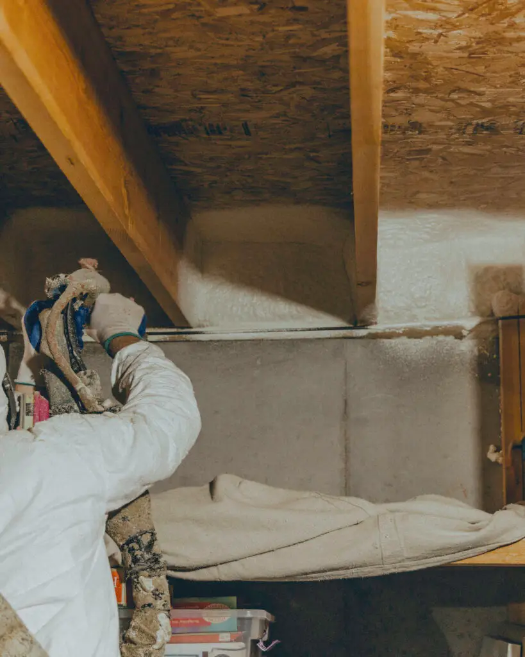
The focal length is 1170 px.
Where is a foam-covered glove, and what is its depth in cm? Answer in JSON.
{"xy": [115, 319], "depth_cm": 253.9}
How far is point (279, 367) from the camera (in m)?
3.331
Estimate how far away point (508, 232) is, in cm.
327.4
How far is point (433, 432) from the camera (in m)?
3.242
